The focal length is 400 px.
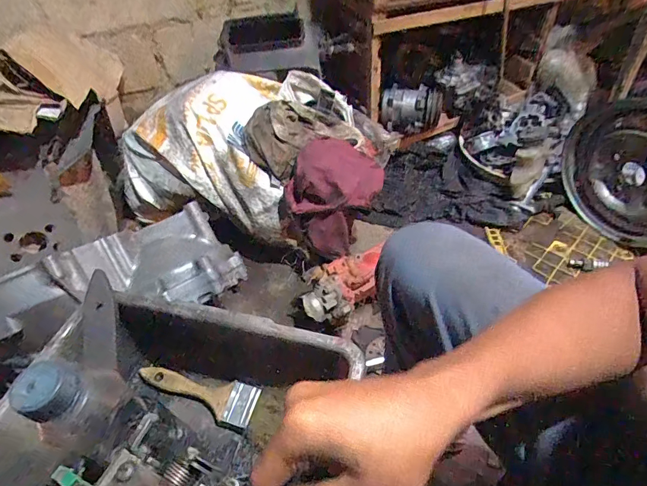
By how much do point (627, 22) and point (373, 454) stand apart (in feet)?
5.400

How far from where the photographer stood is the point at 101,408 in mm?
267

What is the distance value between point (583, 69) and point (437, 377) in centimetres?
147.5

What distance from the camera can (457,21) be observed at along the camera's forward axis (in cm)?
120.0

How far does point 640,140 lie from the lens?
91.5cm

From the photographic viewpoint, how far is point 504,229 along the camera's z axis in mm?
1098

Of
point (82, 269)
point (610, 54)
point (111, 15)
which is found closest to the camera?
point (82, 269)

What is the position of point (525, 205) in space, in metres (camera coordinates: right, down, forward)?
(0.556, -0.104, 1.106)

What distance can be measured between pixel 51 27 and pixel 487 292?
125.6 cm

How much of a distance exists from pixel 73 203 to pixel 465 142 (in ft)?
3.674

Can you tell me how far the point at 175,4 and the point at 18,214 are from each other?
2.289ft

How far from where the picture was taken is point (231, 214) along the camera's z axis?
960 mm

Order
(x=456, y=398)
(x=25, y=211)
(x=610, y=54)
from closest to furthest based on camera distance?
(x=456, y=398), (x=25, y=211), (x=610, y=54)

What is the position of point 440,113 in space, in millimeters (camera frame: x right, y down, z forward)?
(371, -411, 1279)

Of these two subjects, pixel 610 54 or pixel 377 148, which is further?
pixel 610 54

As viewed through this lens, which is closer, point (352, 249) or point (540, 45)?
point (352, 249)

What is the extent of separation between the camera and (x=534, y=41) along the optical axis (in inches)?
52.29

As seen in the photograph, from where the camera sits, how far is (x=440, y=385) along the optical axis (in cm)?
24.5

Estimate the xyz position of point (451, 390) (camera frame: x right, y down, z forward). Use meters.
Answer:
(0.078, 0.090, 0.245)

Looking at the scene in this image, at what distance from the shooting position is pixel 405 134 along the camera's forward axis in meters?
1.287

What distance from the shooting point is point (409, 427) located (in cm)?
22.3

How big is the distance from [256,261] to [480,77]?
947mm

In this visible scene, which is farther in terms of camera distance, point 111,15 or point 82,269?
point 111,15
